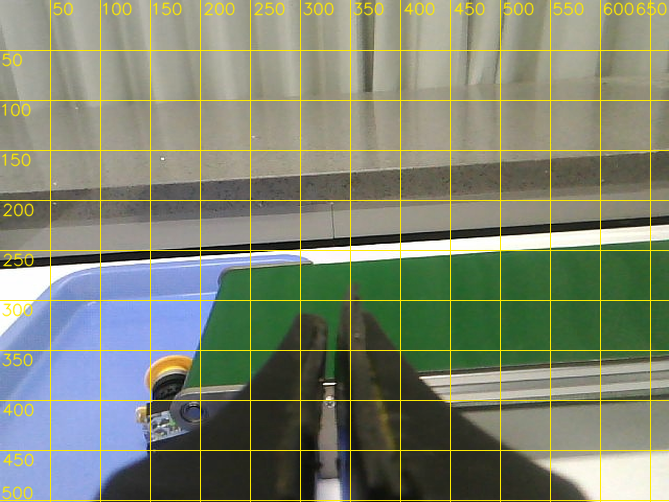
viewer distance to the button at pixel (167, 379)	0.366 m
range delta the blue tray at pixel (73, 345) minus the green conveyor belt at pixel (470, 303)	0.096 m
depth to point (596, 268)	0.405 m
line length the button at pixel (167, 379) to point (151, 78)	0.921 m
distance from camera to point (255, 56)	1.104 m
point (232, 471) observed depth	0.060 m
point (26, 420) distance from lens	0.379 m
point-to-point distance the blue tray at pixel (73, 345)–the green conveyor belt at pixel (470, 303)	0.351 m
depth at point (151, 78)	1.128 m
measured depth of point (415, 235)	0.642 m
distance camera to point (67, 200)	0.602 m
